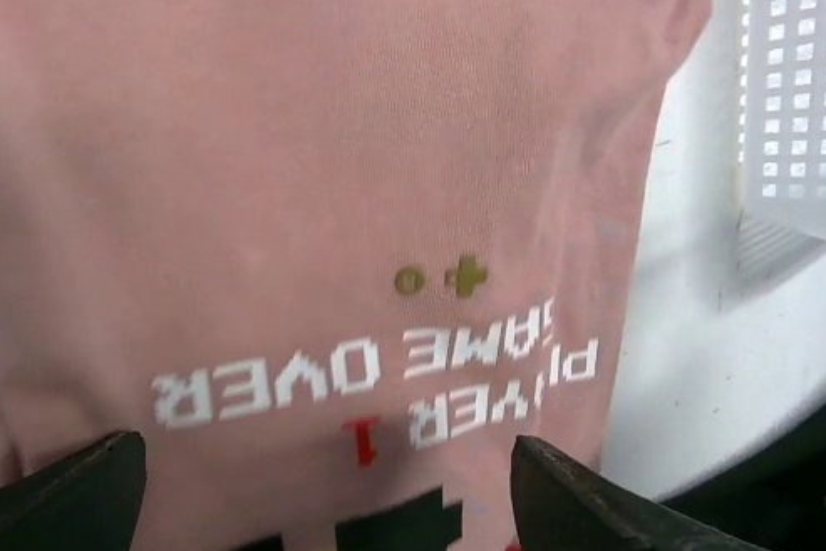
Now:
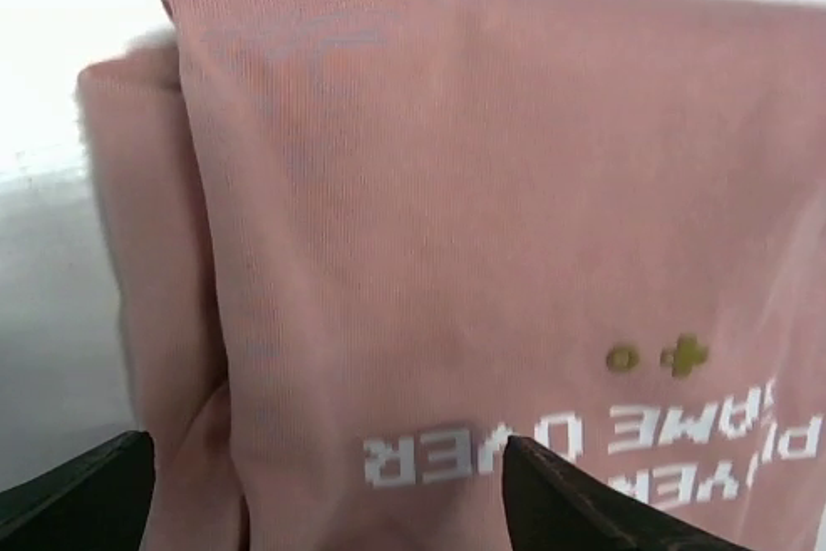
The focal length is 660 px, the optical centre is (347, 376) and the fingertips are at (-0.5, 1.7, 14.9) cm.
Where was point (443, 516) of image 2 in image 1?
[244, 453]
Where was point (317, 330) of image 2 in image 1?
[93, 258]
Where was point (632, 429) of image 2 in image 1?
[425, 353]
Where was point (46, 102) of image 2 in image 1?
out of view
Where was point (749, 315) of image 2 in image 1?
[522, 236]
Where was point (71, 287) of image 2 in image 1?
out of view
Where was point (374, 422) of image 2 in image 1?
[163, 358]
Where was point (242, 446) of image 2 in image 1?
[11, 394]
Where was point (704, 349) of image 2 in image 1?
[484, 268]
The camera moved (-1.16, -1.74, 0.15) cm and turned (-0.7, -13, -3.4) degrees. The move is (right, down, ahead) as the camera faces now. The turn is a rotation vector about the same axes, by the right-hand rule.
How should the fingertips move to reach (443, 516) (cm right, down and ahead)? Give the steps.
In image 1: (244, 453)
Lens distortion: small
Without the rotation = (244, 453) rotated by (0.7, 13, 3.4) degrees = (391, 442)
Disparity in y = 442 − 516 = -74 px
Pixels from centre = 442 − 376 = 66 px
Depth = (focal length × move down − pixels from centre × move ahead) / disparity = (660 × (-1.74) − 66 × 0.15) / (-74) = (-1148.4 − 9.9) / (-74) = -1158.3 / (-74) = 15.7 cm
Right of the camera = (x − centre x) × depth / focal length = (443 − 347) × 15.7 / 660 = 2.3 cm
Down from the camera = (y − centre y) × depth / focal length = (516 − 376) × 15.7 / 660 = 3.3 cm
From the fingertips = (right, down, depth) − fingertips = (2.3, 3.3, 15.7) − (-0.5, 1.7, 14.9) = (2.8, 1.6, 0.8) cm
Between the fingers? maybe
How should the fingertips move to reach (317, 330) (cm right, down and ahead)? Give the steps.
In image 1: (93, 258)
Lens distortion: small
Without the rotation = (93, 258) rotated by (0.7, 13, 3.4) degrees = (260, 247)
Disparity in y = 247 − 330 = -83 px
Pixels from centre = 247 − 376 = -129 px
Depth = (focal length × move down − pixels from centre × move ahead) / disparity = (660 × (-1.74) − (-129) × 0.15) / (-83) = (-1148.4 − (-19.35)) / (-83) = -1129.05 / (-83) = 13.6 cm
Right of the camera = (x − centre x) × depth / focal length = (317 − 347) × 13.6 / 660 = -0.6 cm
Down from the camera = (y − centre y) × depth / focal length = (330 − 376) × 13.6 / 660 = -0.9 cm
From the fingertips = (right, down, depth) − fingertips = (-0.6, -0.9, 13.6) − (-0.5, 1.7, 14.9) = (-0.1, -2.6, -1.3) cm
Between the fingers? no
